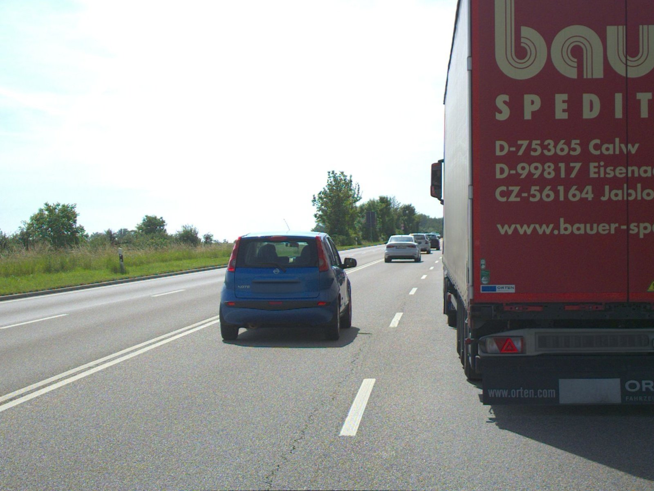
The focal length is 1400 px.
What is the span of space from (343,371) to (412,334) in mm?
5605

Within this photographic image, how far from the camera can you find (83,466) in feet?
30.3

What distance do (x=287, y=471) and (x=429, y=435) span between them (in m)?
1.85

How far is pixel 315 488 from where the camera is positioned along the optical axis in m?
8.42

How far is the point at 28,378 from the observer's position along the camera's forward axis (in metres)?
14.9

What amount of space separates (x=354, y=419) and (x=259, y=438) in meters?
1.32

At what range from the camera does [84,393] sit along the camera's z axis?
13414mm

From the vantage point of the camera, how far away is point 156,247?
60.1m

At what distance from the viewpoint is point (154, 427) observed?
11.1 m

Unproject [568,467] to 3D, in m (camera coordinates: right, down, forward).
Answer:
(1.56, 1.42, 9.08)

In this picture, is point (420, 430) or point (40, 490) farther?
point (420, 430)

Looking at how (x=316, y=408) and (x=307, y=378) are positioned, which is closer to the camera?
(x=316, y=408)

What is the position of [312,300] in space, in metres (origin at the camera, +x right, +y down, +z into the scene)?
(-0.19, 0.71, 18.26)

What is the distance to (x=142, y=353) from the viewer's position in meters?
17.7

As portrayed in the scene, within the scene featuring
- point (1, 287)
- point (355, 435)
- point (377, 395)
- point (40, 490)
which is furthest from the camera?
point (1, 287)

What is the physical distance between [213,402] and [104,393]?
127cm

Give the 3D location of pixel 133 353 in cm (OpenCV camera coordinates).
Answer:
(-246, 136, 1771)

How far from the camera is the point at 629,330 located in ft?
42.9

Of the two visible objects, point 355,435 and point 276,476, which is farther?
point 355,435

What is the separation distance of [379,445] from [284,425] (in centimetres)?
110

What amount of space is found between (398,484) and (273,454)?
1407mm

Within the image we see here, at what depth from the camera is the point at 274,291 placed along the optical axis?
719 inches

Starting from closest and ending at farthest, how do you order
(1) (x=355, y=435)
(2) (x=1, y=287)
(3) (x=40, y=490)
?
(3) (x=40, y=490), (1) (x=355, y=435), (2) (x=1, y=287)
